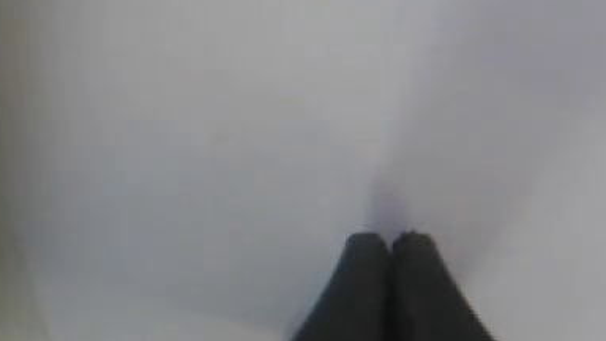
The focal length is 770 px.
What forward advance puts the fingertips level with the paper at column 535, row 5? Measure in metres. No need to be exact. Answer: For the fingertips to be even with the paper at column 535, row 5, the arm must advance 0.02 m.
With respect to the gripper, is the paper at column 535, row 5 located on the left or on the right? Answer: To bring the tool in line with the paper at column 535, row 5, nudge it right.
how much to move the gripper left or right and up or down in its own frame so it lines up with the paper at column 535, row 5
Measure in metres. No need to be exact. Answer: The sideways and vertical offset from the gripper's axis to the paper at column 535, row 5 is 0.02 m right and 0.04 m up.
